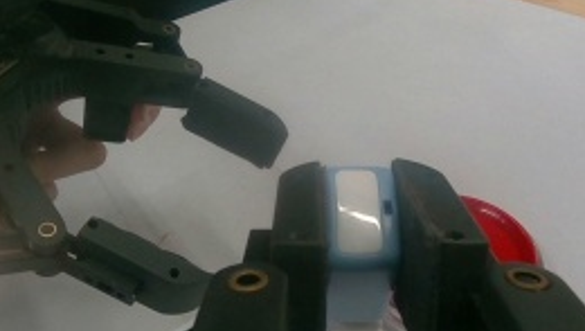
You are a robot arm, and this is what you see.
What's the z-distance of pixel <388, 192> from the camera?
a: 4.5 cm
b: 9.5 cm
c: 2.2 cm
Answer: b: 9.5 cm
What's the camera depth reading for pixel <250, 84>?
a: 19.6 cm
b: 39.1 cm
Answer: b: 39.1 cm
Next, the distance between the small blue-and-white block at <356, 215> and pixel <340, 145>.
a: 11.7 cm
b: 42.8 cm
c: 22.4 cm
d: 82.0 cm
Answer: c: 22.4 cm
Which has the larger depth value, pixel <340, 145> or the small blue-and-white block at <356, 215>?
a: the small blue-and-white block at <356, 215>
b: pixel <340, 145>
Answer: b: pixel <340, 145>
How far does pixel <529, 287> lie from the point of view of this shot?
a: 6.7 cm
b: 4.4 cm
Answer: a: 6.7 cm
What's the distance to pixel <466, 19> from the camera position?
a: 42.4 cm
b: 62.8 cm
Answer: a: 42.4 cm
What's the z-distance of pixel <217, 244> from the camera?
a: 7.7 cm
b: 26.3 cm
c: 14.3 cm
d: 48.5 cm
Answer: b: 26.3 cm
